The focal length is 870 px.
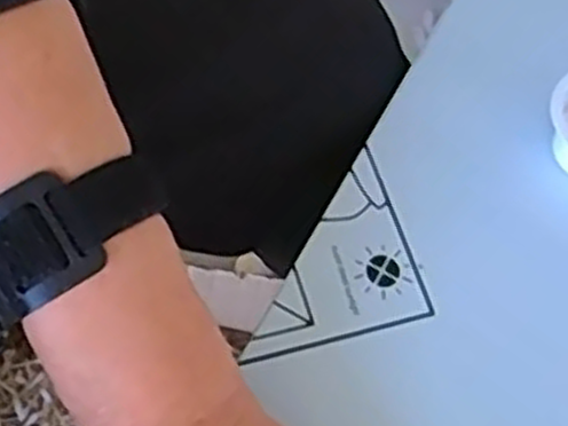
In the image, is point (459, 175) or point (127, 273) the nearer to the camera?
point (127, 273)

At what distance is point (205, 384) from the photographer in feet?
0.920

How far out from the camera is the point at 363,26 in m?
0.421

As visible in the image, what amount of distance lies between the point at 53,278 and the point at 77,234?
1.5 cm

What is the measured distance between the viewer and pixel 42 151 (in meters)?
0.262

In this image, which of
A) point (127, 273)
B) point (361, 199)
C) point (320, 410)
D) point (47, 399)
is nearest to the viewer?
point (127, 273)

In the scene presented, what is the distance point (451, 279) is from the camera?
0.363 m

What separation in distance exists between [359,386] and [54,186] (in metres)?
0.146

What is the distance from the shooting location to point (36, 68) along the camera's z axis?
0.853ft

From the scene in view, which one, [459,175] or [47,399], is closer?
[459,175]

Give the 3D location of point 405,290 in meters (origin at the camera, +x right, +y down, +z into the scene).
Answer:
(0.050, 0.032, 0.359)

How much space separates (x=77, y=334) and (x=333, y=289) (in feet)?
0.402

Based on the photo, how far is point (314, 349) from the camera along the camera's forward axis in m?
0.344

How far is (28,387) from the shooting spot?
69.5cm

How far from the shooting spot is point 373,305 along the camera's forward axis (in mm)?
355

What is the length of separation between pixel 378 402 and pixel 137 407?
107 millimetres

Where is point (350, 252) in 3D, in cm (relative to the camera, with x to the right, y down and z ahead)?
(2.8, 1.7, 36.4)

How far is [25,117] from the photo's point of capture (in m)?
0.259

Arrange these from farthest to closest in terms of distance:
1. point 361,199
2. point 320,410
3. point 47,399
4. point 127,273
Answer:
1. point 47,399
2. point 361,199
3. point 320,410
4. point 127,273

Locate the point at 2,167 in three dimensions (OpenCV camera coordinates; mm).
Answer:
(-85, -14, 260)

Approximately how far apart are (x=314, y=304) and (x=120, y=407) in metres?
0.107

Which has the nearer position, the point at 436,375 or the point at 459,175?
the point at 436,375

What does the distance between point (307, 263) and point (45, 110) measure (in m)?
0.140
